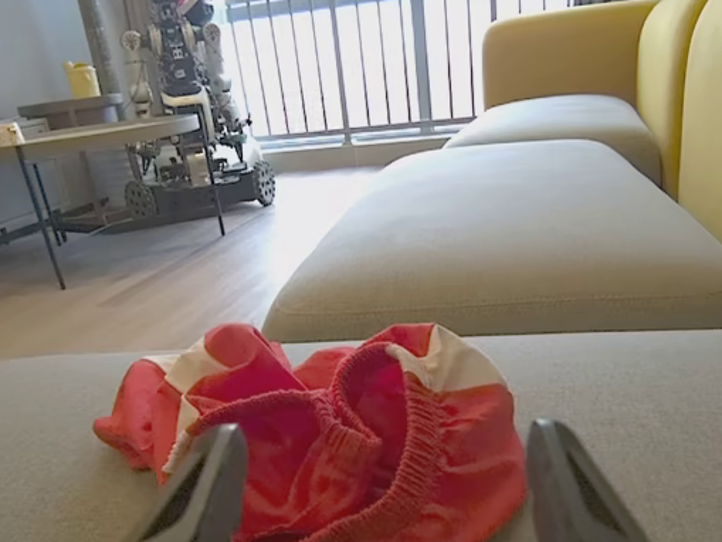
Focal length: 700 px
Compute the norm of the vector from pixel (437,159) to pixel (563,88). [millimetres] Measured in 3D, the distance from pixel (437,159) to pixel (563,88) is 1578 mm.
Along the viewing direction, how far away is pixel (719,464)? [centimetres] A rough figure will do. The camera sees pixel (719,464) at a depth of 33 cm.
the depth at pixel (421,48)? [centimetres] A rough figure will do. Seen from the camera, pixel (421,48) lies at a depth of 427 cm.
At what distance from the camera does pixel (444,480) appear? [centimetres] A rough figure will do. Pixel (444,480) sits 28 cm from the camera.
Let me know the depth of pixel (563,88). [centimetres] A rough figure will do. From the viewpoint of this photo, pixel (563,88) is 298 cm away.
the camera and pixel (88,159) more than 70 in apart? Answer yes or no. Yes
